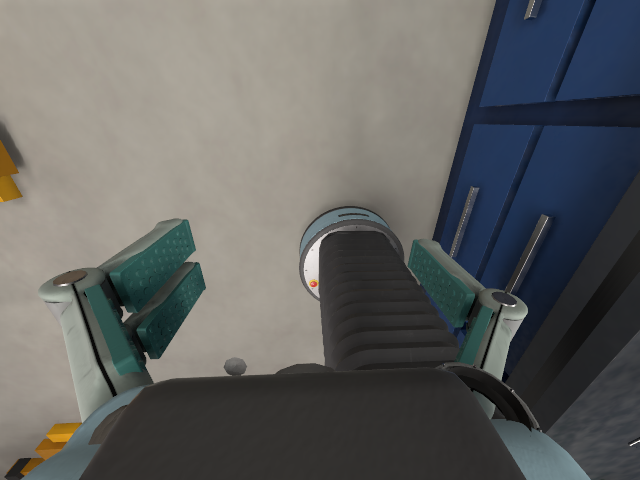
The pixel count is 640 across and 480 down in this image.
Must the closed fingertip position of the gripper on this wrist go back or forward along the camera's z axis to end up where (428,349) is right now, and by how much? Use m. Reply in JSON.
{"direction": "forward", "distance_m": 0.352}

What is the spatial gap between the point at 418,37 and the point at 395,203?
0.67 meters

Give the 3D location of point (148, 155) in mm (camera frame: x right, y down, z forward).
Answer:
(-772, -380, 1039)

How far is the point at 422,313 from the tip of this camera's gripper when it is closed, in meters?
0.55

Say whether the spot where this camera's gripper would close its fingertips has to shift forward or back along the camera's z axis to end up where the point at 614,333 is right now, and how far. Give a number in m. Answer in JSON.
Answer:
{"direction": "forward", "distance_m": 0.345}

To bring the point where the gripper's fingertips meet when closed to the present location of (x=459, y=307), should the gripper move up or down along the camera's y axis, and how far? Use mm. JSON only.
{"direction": "down", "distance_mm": 19}

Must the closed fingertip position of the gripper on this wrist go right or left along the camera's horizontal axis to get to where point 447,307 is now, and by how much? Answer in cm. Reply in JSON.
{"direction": "right", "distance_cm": 6.3}

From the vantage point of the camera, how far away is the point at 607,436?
0.65 m

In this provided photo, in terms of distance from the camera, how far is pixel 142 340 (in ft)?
0.30

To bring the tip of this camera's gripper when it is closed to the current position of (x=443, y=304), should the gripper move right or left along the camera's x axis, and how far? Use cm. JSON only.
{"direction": "right", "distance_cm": 6.3}

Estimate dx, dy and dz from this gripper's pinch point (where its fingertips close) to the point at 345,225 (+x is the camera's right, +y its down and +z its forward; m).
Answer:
(0.116, -0.070, 0.852)

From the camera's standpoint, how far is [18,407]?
181.9cm

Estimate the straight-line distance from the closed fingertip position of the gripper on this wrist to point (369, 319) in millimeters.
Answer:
481

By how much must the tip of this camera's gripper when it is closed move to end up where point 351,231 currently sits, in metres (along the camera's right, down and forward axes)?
(0.143, -0.044, 0.857)

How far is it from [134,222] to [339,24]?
128.8cm

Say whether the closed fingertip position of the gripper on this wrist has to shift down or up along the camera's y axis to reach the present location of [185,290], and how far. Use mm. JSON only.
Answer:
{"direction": "down", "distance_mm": 17}

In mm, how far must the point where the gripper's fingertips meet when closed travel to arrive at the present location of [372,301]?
529

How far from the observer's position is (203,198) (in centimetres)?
114.2

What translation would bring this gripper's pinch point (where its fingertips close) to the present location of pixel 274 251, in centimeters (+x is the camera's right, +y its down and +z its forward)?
(-24.9, 5.7, 116.8)

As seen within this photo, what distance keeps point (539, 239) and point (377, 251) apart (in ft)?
1.50
